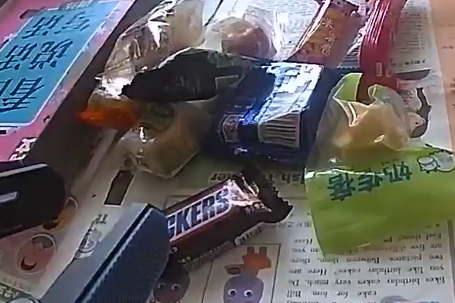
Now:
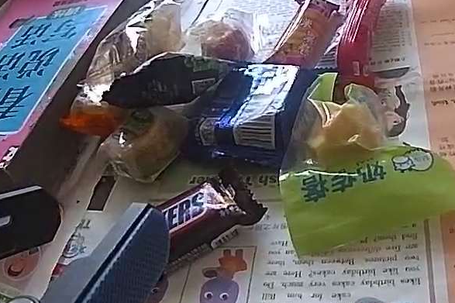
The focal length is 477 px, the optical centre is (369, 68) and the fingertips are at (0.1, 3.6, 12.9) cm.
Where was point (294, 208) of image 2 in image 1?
[320, 207]
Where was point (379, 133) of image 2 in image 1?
[403, 133]
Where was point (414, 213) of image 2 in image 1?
[438, 213]
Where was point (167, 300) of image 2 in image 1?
[189, 297]
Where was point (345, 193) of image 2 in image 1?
[371, 192]
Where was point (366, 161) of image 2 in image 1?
[391, 161]
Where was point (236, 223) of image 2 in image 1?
[260, 221]
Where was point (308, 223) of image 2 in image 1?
[333, 222]
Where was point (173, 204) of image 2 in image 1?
[196, 201]
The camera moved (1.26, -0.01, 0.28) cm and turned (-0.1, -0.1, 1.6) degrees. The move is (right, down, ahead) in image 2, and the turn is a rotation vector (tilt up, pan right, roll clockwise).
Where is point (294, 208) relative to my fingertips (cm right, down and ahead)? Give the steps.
In image 1: (320, 207)
Lens distortion: small
With the camera's turn undone = (320, 207) rotated by (0.1, 0.1, -1.6) degrees = (325, 207)
Parallax in x = 325 - 294 = 31 px
Pixels from centre = 325 - 369 = -44 px
Depth = (focal length · move right - pixels from centre · move ahead) / parallax = (477 · 1.26 - (-44) · 0.28) / 31 = (601.02 - (-12.32)) / 31 = 613.34 / 31 = 19.8 cm
Right of the camera ≈ -3.2 cm
Down from the camera ≈ 6.1 cm
Offset = (right, down, depth) - fingertips = (-3.2, 6.1, 19.8) - (0.1, 3.6, 12.9) = (-3.3, 2.5, 6.9) cm
Would the fingertips close on that exact spot? no
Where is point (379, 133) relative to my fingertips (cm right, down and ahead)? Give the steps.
In image 1: (403, 133)
Lens distortion: small
With the camera's turn undone = (403, 133) rotated by (0.1, 0.1, -1.6) degrees = (406, 131)
Parallax in x = 406 - 379 = 27 px
Pixels from centre = 406 - 369 = 37 px
Depth = (focal length · move right - pixels from centre · move ahead) / parallax = (477 · 1.26 - 37 · 0.28) / 27 = (601.02 - 10.36) / 27 = 590.66 / 27 = 21.9 cm
Right of the camera = (x - centre x) · depth / focal length = (379 - 369) · 21.9 / 477 = 0.5 cm
Down from the camera = (y - centre y) · depth / focal length = (133 - 68) · 21.9 / 477 = 3.0 cm
Offset = (right, down, depth) - fingertips = (0.5, 3.0, 21.9) - (0.1, 3.6, 12.9) = (0.4, -0.6, 9.0) cm
Would the fingertips close on that exact spot? no
